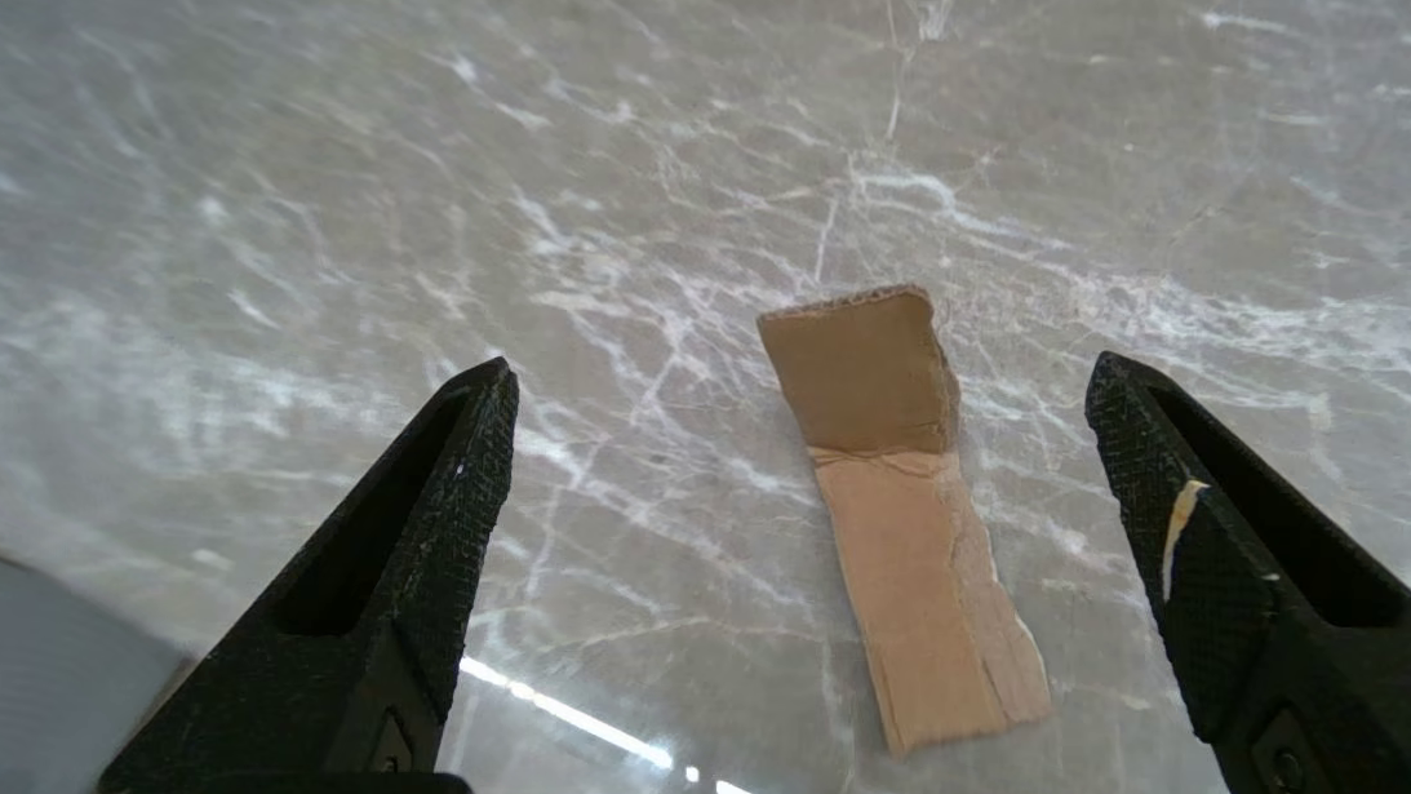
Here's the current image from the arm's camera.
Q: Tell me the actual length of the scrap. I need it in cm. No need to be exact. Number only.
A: 11
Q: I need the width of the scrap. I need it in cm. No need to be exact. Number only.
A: 4
